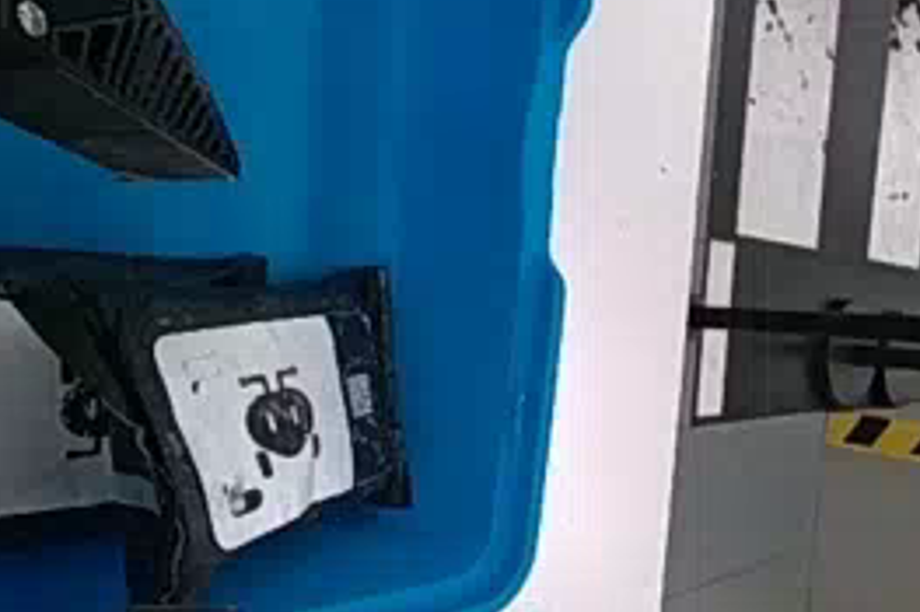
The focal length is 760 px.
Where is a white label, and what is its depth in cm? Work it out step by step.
Position in the image: (253, 386)
Endpoints: (237, 327), (300, 516)
Size in pixels = √((300 − 237)² + (516 − 327)²) = 199 px
True size ≈ 5.7 cm
Depth = focal length × true size ÷ size in pixels = 760 × 5.7 ÷ 199 = 21.8 cm
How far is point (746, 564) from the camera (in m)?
2.02
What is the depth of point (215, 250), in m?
0.26
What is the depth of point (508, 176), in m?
0.26
